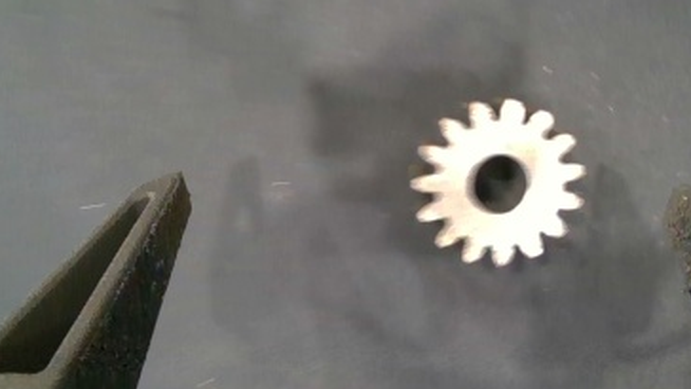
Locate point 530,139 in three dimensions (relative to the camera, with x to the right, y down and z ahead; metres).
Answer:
(0.046, -0.014, 0.152)

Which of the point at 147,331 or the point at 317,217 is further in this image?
the point at 317,217

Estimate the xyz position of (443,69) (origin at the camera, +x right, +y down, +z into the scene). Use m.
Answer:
(0.028, -0.035, 0.173)

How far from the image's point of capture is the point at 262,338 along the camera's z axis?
0.628 ft

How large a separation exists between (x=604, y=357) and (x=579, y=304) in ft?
0.065

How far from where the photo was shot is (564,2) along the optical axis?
167 millimetres

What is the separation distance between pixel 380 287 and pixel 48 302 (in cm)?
11.1

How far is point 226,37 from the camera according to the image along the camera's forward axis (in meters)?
0.175

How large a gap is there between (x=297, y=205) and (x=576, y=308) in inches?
3.55

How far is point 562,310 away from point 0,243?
17.2 cm

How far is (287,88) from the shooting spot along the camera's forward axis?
177 mm

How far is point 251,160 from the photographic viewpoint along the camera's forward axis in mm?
181

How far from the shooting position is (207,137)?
0.181 metres

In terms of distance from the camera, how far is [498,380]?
0.190 meters

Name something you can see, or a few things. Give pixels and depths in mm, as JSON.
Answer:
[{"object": "loose gear", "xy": [500, 185], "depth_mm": 159}]

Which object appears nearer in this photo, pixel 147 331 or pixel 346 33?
pixel 147 331

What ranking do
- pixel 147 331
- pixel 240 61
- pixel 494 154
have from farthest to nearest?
pixel 240 61 > pixel 494 154 > pixel 147 331

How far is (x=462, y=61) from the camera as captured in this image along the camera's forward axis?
172mm
